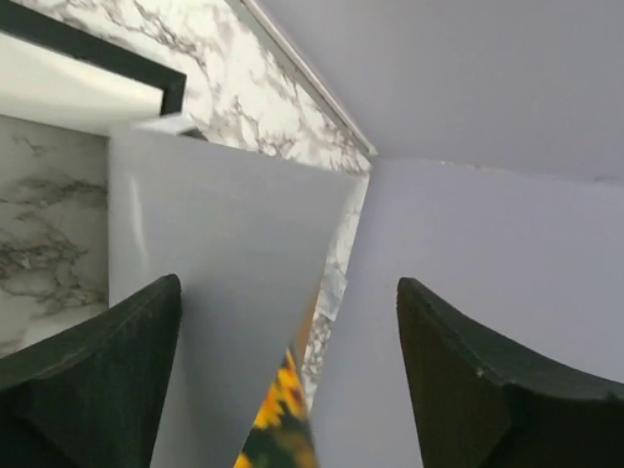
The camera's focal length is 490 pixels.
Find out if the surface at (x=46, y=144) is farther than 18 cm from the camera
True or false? True
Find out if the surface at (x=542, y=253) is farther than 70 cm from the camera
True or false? True
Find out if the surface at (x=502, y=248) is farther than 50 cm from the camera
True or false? True
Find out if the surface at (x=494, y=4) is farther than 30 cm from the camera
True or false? True
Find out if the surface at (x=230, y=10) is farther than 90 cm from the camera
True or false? False
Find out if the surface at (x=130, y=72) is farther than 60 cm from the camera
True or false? False
